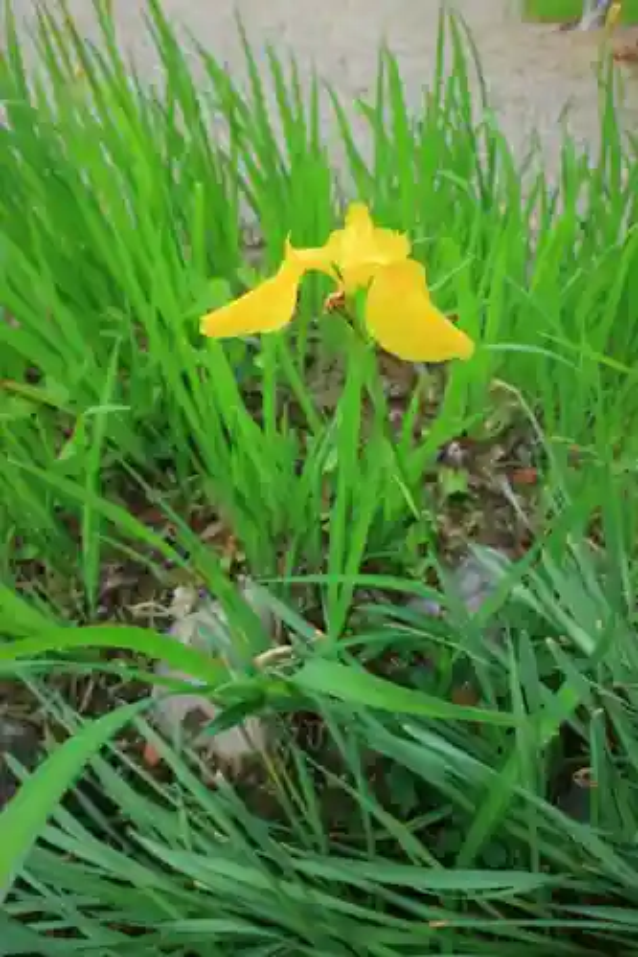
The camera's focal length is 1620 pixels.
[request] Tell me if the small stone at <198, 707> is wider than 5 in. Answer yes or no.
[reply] no
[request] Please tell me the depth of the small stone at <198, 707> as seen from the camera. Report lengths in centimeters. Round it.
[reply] 67 cm
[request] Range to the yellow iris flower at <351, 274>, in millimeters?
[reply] 527 mm
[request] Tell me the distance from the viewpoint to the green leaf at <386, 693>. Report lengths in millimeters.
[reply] 497 mm
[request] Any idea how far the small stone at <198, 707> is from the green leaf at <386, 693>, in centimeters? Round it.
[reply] 19 cm
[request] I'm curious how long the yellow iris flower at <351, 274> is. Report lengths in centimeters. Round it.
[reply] 9 cm
